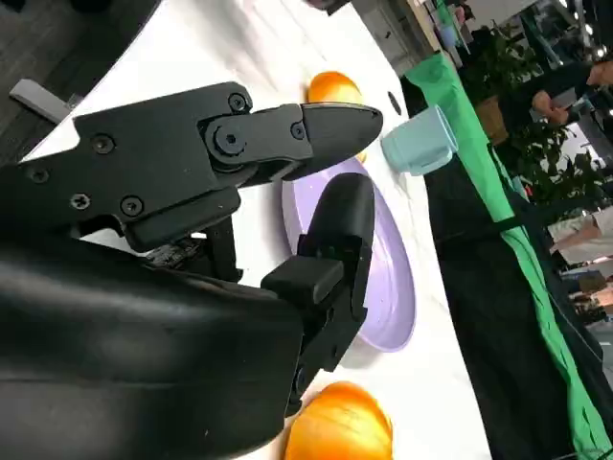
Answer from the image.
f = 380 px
Looking through the camera, the spot at column 23, row 172 is about 63 mm away.
The camera sees the spot at column 319, row 312 at a depth of 91 mm.
The spot at column 236, row 109 sits 81 mm from the camera.
The camera sees the spot at column 164, row 216 at a depth of 72 mm.
